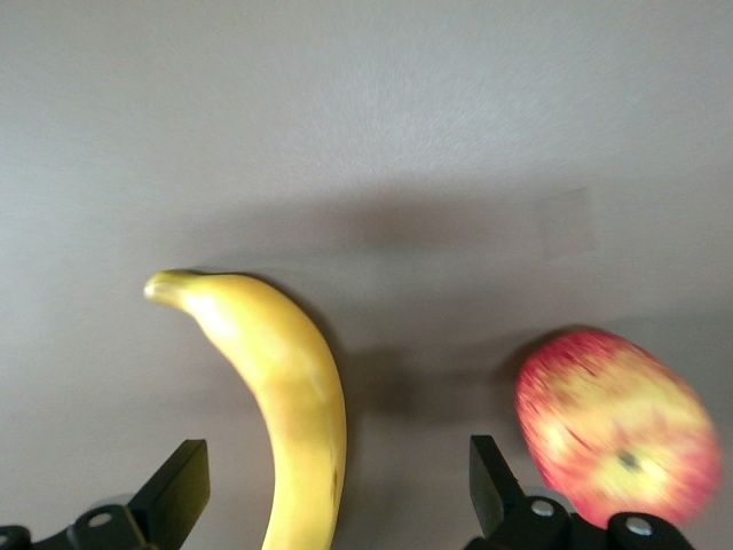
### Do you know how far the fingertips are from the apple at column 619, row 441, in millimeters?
roughly 99 millimeters

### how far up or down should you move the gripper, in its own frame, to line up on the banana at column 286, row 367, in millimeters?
22 millimeters up

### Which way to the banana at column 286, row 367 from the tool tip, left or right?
left

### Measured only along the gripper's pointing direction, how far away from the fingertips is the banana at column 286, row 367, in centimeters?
roughly 3.0 centimeters

